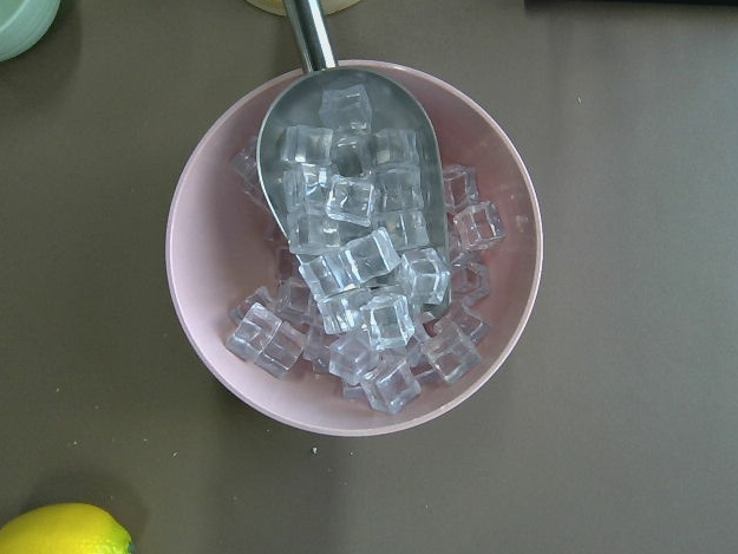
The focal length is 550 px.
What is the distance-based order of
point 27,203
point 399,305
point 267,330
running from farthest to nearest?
1. point 27,203
2. point 267,330
3. point 399,305

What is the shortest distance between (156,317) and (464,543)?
0.263 metres

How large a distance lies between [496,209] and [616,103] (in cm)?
14.0

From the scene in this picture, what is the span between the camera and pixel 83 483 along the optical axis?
0.382 meters

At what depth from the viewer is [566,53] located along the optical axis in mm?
385

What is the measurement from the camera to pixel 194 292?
305 mm

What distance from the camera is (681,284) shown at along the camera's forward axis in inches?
14.47

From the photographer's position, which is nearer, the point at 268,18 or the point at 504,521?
the point at 504,521

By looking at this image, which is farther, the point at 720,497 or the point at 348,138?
the point at 720,497

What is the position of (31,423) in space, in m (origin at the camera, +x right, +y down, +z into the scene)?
(-0.241, 0.105, 0.388)

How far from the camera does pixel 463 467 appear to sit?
0.367 m

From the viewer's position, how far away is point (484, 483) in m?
0.365

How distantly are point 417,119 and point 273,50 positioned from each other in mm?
171

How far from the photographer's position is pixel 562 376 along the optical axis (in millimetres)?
368

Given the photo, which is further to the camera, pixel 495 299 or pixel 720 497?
pixel 720 497

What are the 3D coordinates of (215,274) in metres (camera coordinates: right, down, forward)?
(-0.092, -0.001, 0.327)

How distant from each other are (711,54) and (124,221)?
0.432 meters

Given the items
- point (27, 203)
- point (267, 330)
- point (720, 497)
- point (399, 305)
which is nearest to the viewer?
point (399, 305)

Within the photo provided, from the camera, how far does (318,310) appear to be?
0.320m

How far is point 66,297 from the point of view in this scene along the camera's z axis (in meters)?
0.395

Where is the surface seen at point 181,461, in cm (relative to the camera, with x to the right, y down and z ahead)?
(-13.1, 12.8, 37.9)

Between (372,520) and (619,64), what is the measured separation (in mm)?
358

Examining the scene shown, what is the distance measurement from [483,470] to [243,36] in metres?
0.353
